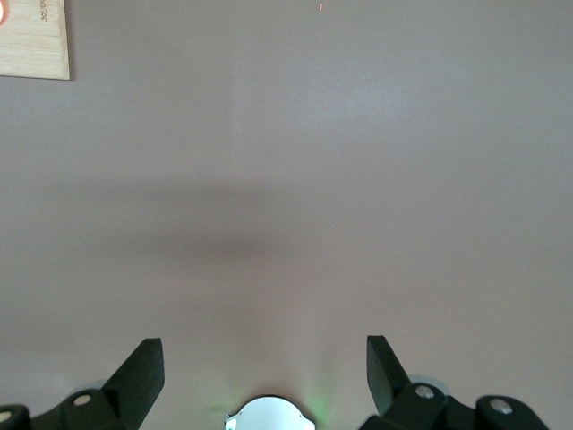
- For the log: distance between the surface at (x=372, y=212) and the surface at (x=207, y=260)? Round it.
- roughly 32 cm
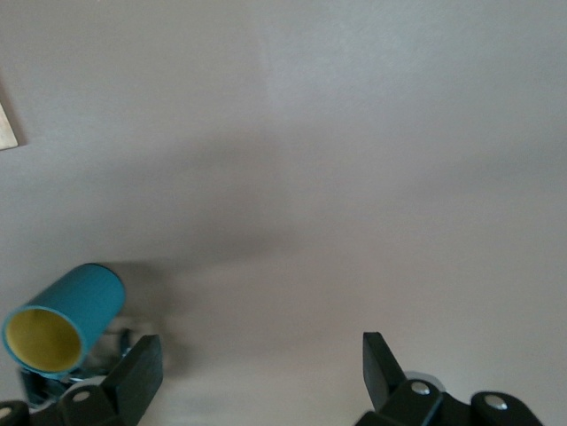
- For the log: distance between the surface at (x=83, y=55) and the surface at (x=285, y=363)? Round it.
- roughly 43 cm
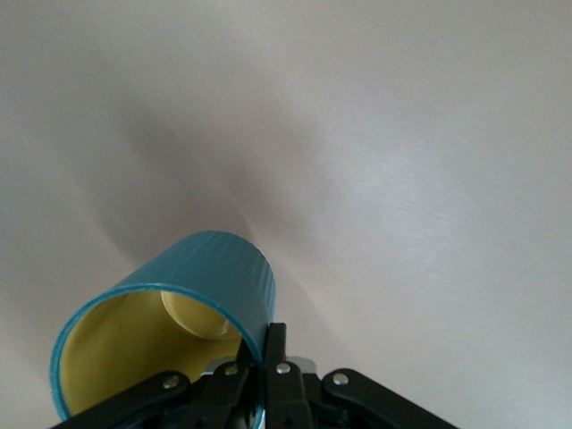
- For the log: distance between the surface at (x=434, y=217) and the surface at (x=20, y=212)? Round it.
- roughly 31 cm
